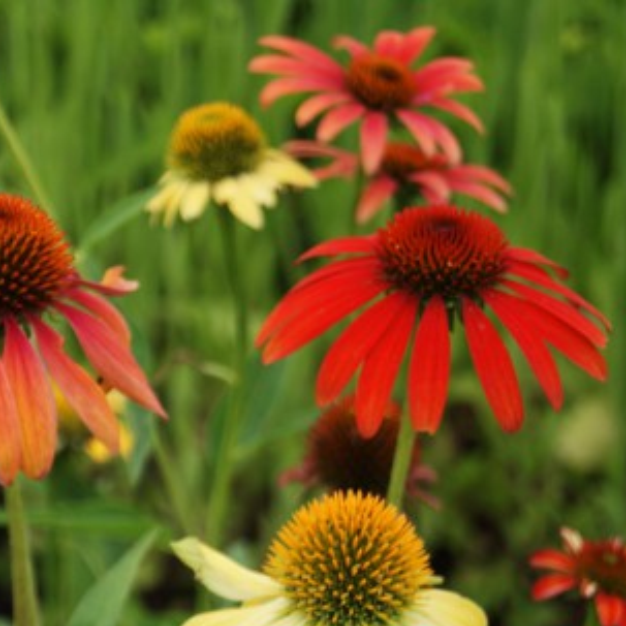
width across the cream coneflower at (224,168): 4.1 cm
distance camera to the cream coneflower at (224,168): 60.4 cm
